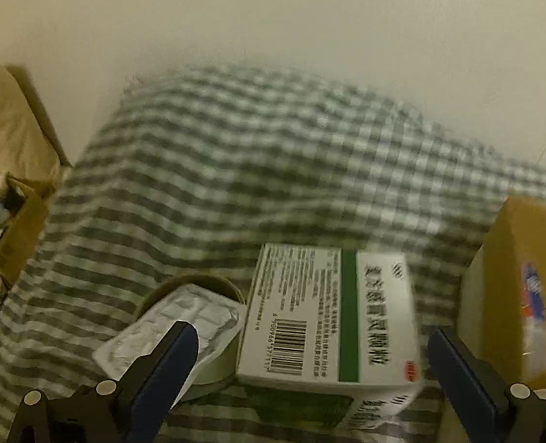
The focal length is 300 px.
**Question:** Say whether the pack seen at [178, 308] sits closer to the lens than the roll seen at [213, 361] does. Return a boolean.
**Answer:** false

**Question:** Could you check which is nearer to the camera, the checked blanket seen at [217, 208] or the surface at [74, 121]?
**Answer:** I'd say the checked blanket seen at [217, 208].

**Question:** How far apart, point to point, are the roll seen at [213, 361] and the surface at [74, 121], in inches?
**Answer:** They're about 21.7 inches apart.

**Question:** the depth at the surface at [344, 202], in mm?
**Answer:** Depth: 231 millimetres.

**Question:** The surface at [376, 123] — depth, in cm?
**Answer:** Somewhere near 25.3 centimetres.

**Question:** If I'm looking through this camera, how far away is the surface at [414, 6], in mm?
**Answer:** Close to 213 millimetres.

